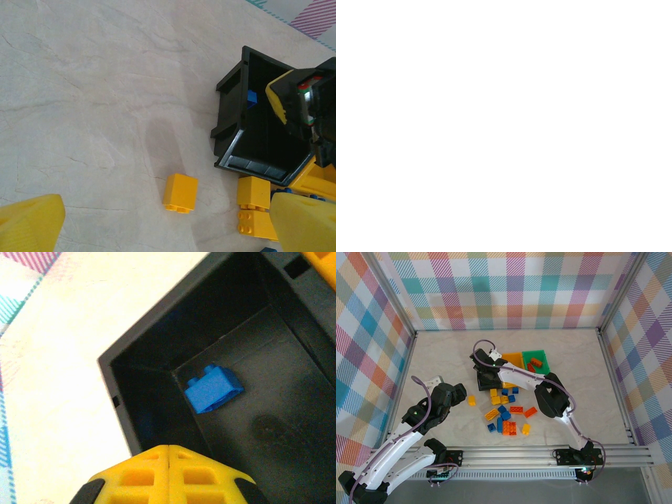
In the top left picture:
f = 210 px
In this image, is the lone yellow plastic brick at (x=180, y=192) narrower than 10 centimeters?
yes
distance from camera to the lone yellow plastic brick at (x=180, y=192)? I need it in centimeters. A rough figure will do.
25 centimeters
